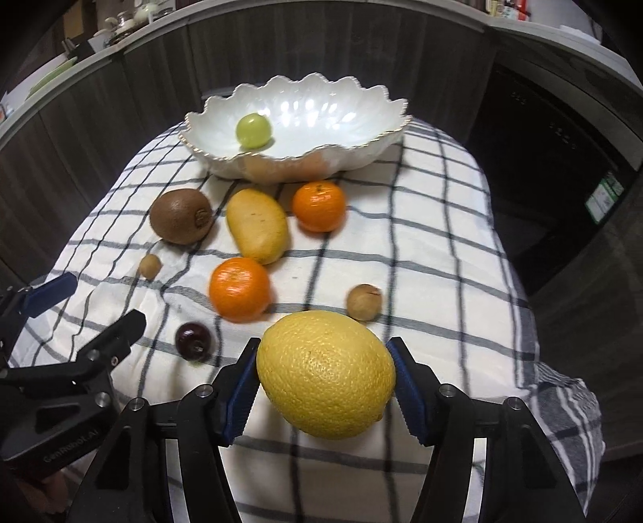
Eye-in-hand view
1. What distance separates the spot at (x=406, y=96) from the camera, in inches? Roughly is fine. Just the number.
25
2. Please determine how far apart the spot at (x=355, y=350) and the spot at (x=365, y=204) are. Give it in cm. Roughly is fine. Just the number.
19
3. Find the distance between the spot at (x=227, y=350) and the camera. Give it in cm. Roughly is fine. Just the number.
16
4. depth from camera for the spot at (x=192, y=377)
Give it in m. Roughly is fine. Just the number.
0.15
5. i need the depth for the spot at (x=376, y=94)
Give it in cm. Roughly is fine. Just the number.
29
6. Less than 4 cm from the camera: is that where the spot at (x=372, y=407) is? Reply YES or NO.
NO
